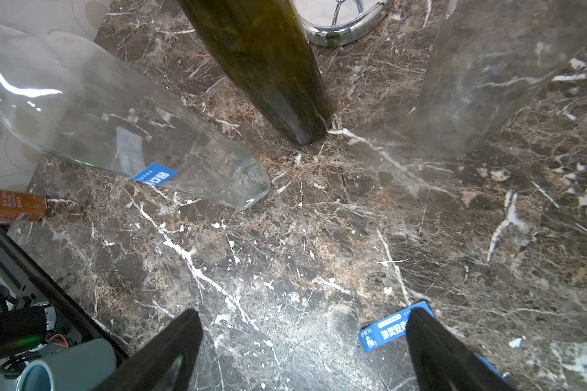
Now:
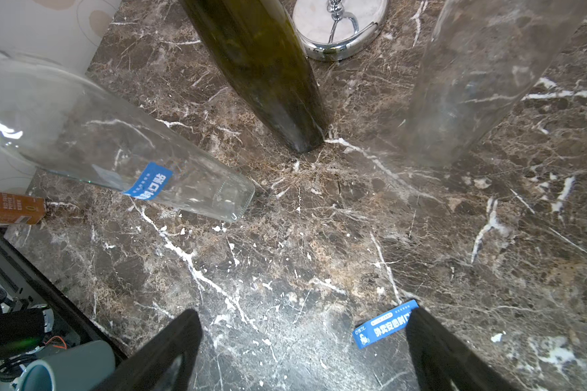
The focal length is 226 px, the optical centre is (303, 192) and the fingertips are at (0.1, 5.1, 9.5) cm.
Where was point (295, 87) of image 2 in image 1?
[296, 75]
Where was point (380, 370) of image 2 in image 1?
[387, 375]
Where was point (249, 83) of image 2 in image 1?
[247, 71]
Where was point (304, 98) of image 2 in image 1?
[305, 86]
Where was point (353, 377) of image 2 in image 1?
[358, 381]
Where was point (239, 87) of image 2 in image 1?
[235, 76]
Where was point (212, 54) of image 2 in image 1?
[206, 42]
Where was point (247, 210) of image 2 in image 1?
[247, 206]
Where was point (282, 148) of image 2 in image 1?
[283, 141]
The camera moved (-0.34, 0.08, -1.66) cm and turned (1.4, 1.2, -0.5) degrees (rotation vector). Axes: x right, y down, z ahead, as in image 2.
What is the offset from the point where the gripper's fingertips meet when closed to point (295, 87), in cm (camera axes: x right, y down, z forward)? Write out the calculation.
Match in image 1: (296, 75)
Lens distortion: small
With the camera's turn undone = (296, 75) rotated by (-1.4, -1.2, 0.5) degrees = (292, 82)
Disparity in y = 82 - 87 = -5 px, too small to triangulate
Estimated depth ≈ 20.6 cm
Right of the camera ≈ -0.7 cm
Down from the camera ≈ -8.9 cm
Offset = (right, down, depth) - fingertips = (-0.7, -8.9, 20.6) - (0.1, 5.1, 9.5) = (-0.8, -14.0, 11.1) cm
Between the fingers? no
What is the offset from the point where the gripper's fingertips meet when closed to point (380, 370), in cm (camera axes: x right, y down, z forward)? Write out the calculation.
Match in image 1: (387, 375)
Lens distortion: small
With the camera's turn undone = (387, 375) rotated by (-1.4, -1.2, 0.5) degrees = (382, 384)
Disparity in y = 384 - 370 = 14 px
Pixels from centre = 384 - 192 = 192 px
Depth = (focal length · move down - pixels from centre · move ahead) / disparity = (226 · 0.08 - 192 · (-1.66)) / 14 = (18.08 - (-318.72)) / 14 = 336.8 / 14 = 24.1 cm
Right of the camera ≈ 8.2 cm
Down from the camera ≈ 17.8 cm
Offset = (right, down, depth) - fingertips = (8.2, 17.8, 24.1) - (0.1, 5.1, 9.5) = (8.1, 12.7, 14.6) cm
Between the fingers? no
